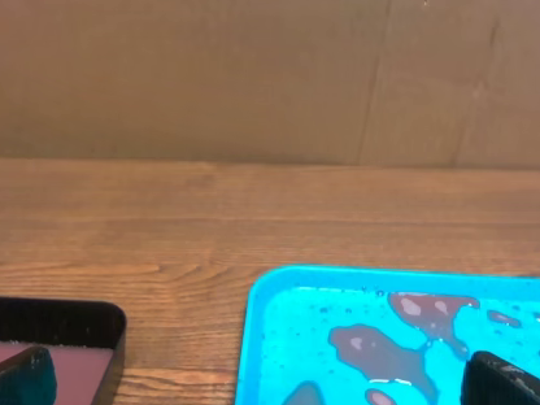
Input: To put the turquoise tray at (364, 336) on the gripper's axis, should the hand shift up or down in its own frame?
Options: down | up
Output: down
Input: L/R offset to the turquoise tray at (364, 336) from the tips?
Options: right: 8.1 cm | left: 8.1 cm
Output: right: 8.1 cm
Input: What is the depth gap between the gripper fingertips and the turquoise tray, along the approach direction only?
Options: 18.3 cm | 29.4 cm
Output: 18.3 cm
